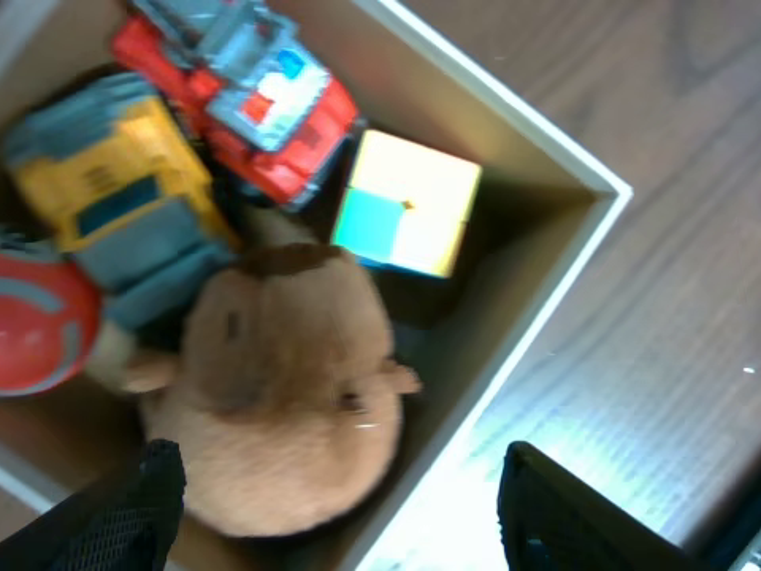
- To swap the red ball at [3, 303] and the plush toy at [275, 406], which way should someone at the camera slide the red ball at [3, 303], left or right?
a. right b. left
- a
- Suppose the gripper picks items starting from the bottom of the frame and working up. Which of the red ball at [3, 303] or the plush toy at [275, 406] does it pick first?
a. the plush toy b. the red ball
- a
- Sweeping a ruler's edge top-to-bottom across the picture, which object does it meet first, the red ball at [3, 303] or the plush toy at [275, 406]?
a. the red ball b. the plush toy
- a
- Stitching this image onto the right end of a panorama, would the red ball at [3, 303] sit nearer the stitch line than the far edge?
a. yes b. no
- a
